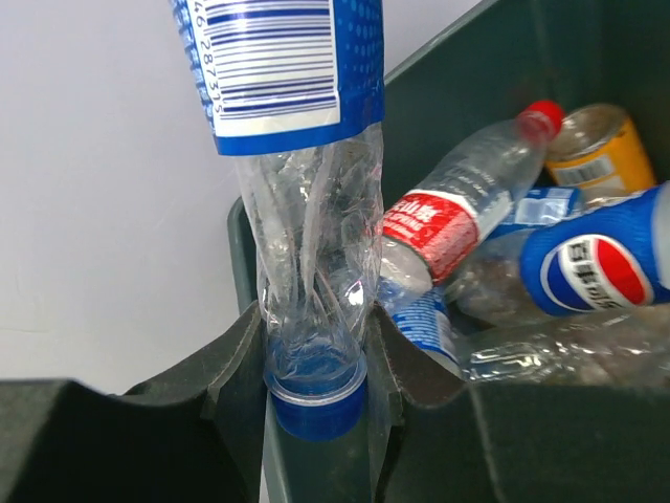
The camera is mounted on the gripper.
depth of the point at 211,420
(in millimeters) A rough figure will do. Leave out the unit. 68
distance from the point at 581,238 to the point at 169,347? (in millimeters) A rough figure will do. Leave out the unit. 309
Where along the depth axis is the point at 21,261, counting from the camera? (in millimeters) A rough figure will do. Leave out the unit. 259
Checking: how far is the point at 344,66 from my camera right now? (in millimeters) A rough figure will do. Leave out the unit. 84
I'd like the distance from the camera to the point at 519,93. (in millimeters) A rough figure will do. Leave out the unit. 315
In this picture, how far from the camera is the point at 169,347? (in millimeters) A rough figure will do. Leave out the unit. 340
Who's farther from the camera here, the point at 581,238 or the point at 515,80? point at 515,80
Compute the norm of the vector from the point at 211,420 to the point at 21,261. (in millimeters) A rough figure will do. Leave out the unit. 265
